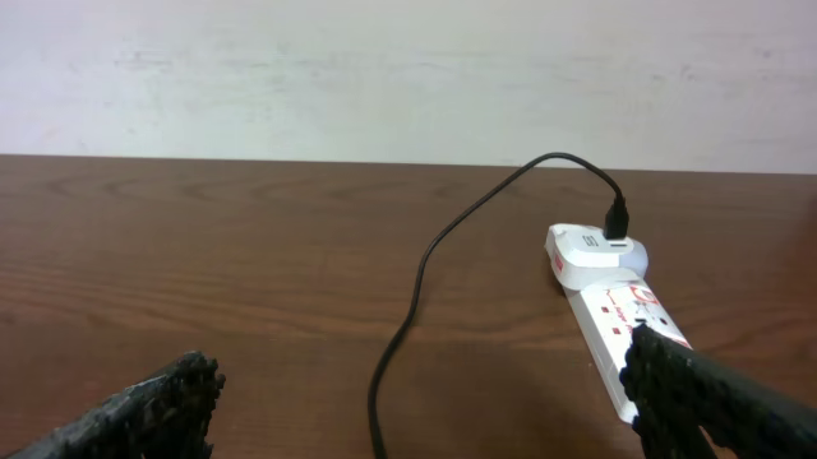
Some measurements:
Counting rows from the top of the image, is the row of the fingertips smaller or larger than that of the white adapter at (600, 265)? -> larger
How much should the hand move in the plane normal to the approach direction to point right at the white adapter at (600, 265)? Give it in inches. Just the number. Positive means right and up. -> (6.0, -3.5)
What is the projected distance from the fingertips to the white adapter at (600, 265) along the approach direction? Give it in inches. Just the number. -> 8.3
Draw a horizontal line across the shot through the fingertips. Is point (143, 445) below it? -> yes
